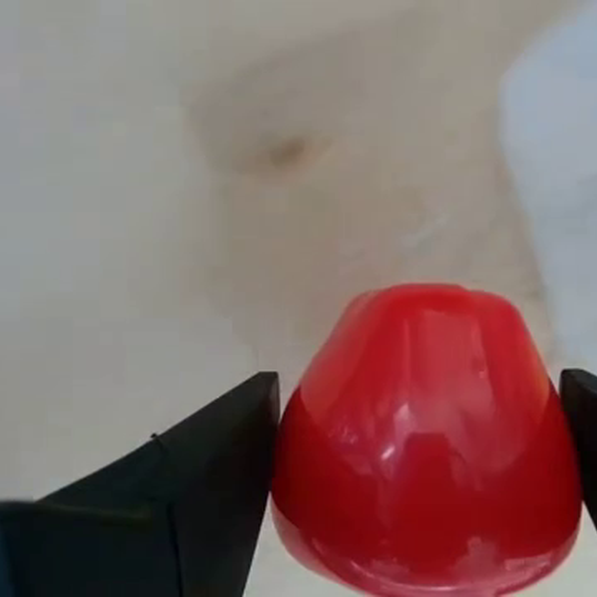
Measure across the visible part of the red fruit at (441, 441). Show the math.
True span ≈ 4.8 cm
Endpoints: (279, 441), (571, 441)
Span in pixels = 571 − 279 = 292 px
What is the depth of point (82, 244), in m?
0.148
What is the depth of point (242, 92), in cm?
14.4
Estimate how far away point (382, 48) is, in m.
0.147
